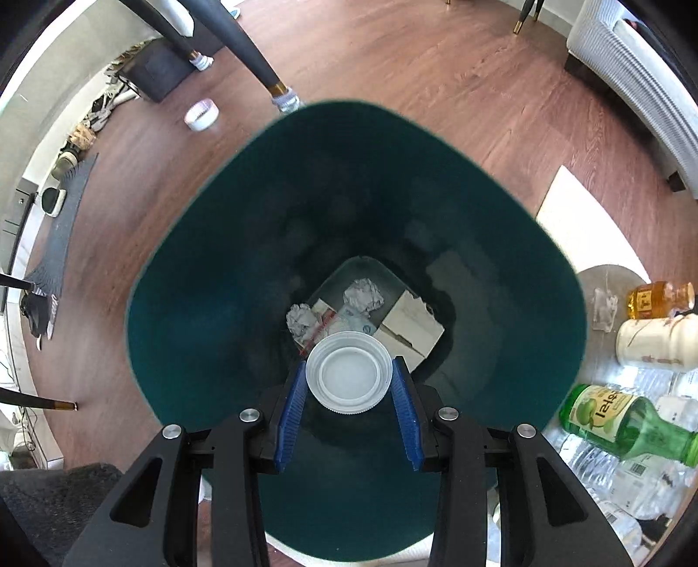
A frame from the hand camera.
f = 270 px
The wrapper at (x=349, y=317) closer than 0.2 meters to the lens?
Nope.
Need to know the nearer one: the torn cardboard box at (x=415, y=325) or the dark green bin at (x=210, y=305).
The closer one is the dark green bin.
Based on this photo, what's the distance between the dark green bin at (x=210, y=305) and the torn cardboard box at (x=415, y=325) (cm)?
About 24.8 centimeters, straight-line.
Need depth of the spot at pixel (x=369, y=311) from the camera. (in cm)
About 36.0 centimeters from the camera.
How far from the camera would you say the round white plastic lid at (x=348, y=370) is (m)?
Around 0.123 meters.
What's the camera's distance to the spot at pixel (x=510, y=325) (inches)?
Estimated at 6.8 inches.
